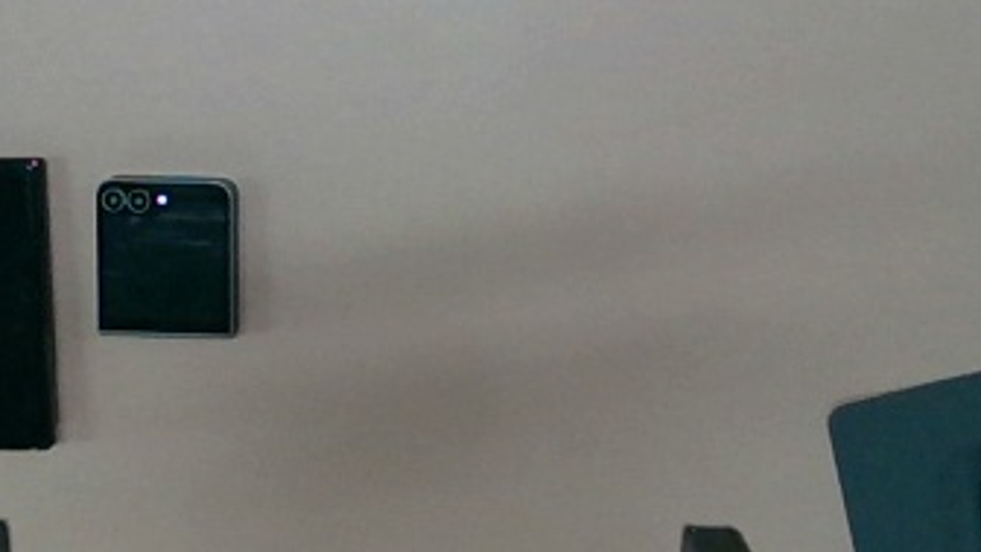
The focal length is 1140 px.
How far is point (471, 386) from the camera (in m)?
0.605
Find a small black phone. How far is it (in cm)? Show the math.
Position in the image: (167, 229)
Opposite edges: (167, 179), (167, 334)
Span in pixels = 334 − 179 = 155 px
Physical span ≈ 8.3 cm
Distance from the camera = focal length × physical span / span in pixels = 1140 × 8.3 / 155 = 61.0 cm
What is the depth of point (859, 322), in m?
0.594
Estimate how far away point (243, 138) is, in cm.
59.3
